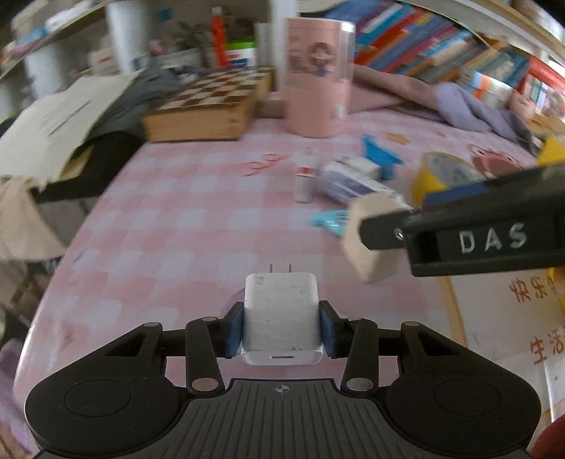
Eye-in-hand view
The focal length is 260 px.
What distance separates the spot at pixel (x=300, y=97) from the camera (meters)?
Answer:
I'd estimate 0.295 m.
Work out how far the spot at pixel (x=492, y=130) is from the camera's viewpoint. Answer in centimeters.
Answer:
Maybe 41.3 cm.
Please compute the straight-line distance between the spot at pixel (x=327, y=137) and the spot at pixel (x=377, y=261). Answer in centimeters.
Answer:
I get 22.4 cm.
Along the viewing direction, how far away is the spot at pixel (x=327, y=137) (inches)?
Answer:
About 13.0 in.
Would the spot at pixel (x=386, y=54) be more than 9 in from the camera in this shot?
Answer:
Yes
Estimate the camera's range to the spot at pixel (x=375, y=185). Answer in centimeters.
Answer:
Around 21.6 cm.
